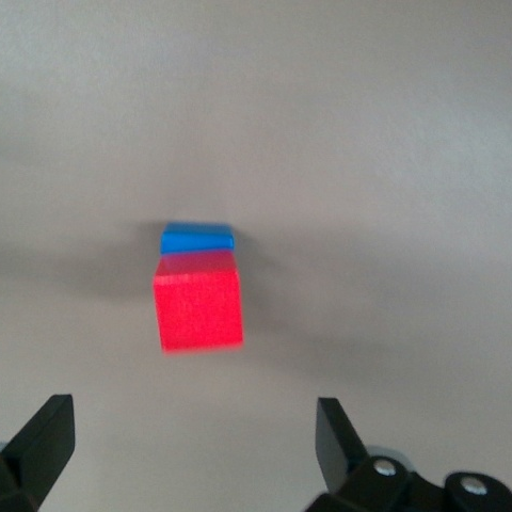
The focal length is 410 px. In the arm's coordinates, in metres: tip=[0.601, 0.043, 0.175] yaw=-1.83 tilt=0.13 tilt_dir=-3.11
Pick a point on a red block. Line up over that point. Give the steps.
Red block: at (196, 285)
Where the gripper would land: (201, 330)
Error right in the image ≈ -0.002 m
Error up in the image ≈ 0.027 m
Image right, in the arm's axes = (cos(yaw), sin(yaw)) = (cos(-1.83), sin(-1.83)) = (-0.256, -0.967)
Image up, in the arm's axes = (-sin(yaw), cos(yaw)) = (0.967, -0.256)
Move = error right × image right + error up × image up = -0.002 × (-0.256, -0.967) + 0.027 × (0.967, -0.256) = (0.027, -0.005) m
Goal = tip + move = (0.601, 0.043) + (0.027, -0.005) = (0.628, 0.038) m
Distance to move = √(0.027² + (-0.005)²) = 0.027 m
Lined up before moving (within 0.02 m)? 0.027 ≥ 0.02, so no
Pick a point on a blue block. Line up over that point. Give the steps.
Blue block: at (182, 237)
Where the gripper would land: (201, 330)
Error right in the image ≈ -0.012 m
Error up in the image ≈ 0.043 m
Image right, in the arm's axes = (cos(yaw), sin(yaw)) = (cos(-1.83), sin(-1.83)) = (-0.256, -0.967)
Image up, in the arm's axes = (-sin(yaw), cos(yaw)) = (0.967, -0.256)
Move = error right × image right + error up × image up = -0.012 × (-0.256, -0.967) + 0.043 × (0.967, -0.256) = (0.045, 0.001) m
Goal = tip + move = (0.601, 0.043) + (0.045, 0.001) = (0.646, 0.044) m
Distance to move = √(0.045² + 0.001²) = 0.045 m
Lined up before moving (within 0.02 m)? 0.045 ≥ 0.02, so no
